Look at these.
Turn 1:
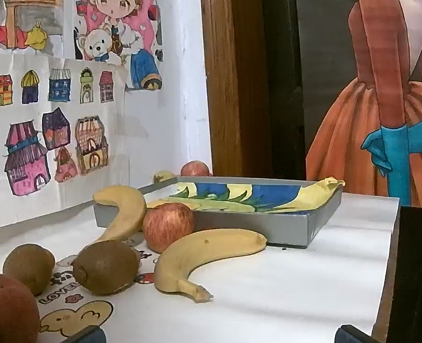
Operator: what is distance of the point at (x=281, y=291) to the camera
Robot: 301 millimeters
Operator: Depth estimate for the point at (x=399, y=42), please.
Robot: 802 millimeters
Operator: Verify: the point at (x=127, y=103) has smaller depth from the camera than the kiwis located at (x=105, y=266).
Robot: no
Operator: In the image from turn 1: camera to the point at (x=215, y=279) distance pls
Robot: 338 millimeters
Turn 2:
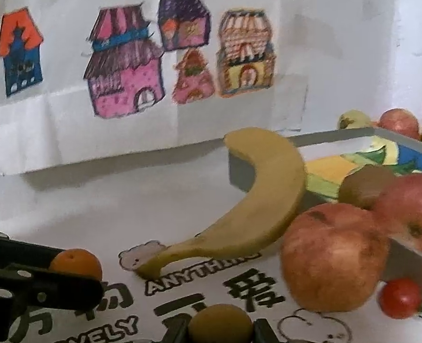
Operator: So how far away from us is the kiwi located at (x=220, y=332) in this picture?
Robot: 120 millimeters
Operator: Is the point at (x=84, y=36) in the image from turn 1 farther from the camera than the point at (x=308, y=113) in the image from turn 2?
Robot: yes
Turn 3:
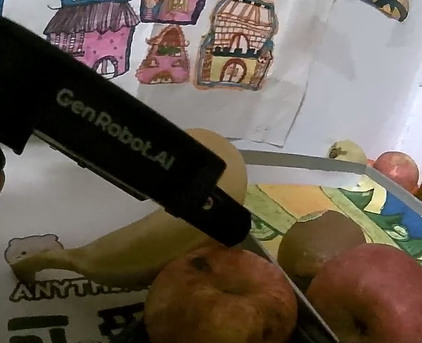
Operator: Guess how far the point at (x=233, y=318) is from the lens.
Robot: 103 millimeters
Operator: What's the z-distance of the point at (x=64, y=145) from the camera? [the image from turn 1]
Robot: 554 millimeters
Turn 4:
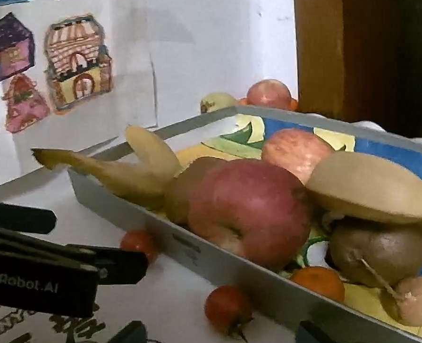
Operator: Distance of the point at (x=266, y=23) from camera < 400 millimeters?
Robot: no
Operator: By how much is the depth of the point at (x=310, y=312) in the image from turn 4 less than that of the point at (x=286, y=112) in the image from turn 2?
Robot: 300 millimeters
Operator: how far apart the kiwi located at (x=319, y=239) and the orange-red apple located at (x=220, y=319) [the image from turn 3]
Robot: 112 millimeters
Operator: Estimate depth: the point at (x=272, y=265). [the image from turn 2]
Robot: 233 millimeters
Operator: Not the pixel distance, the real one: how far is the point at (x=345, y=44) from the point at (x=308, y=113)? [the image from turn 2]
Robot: 126 millimeters
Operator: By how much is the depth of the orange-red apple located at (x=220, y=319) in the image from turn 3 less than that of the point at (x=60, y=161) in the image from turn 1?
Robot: 439 millimeters
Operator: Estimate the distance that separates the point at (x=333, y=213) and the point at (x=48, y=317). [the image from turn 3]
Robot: 178 millimeters
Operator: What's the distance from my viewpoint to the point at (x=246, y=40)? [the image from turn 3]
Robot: 334 millimeters
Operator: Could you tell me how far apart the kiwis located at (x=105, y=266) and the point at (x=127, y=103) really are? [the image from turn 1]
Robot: 461 millimeters
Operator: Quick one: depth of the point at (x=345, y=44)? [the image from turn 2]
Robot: 467 millimeters
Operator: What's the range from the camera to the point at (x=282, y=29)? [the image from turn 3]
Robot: 343 millimeters
